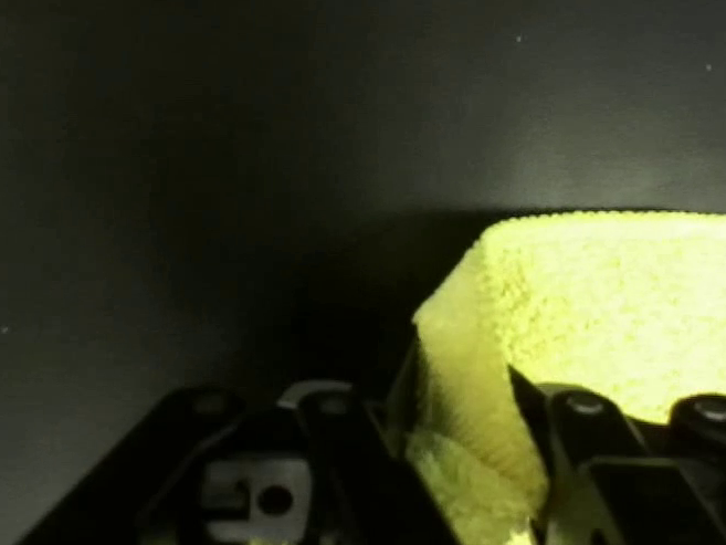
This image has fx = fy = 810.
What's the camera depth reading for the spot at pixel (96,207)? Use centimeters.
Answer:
15.8 cm
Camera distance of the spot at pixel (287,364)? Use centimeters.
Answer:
17.8 cm
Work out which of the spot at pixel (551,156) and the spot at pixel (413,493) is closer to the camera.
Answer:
the spot at pixel (413,493)
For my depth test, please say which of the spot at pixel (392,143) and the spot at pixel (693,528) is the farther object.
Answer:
the spot at pixel (392,143)
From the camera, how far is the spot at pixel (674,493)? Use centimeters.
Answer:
10.4 cm
